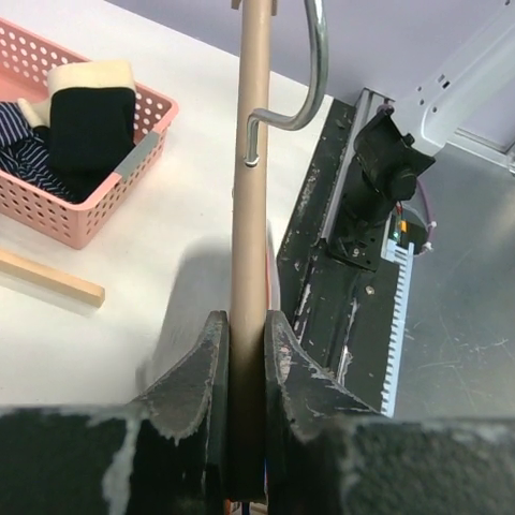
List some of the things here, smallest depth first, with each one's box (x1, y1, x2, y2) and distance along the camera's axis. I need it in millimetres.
1. black cloth: [48, 87, 136, 196]; 501 mm
2. beige cloth: [17, 60, 136, 128]; 524 mm

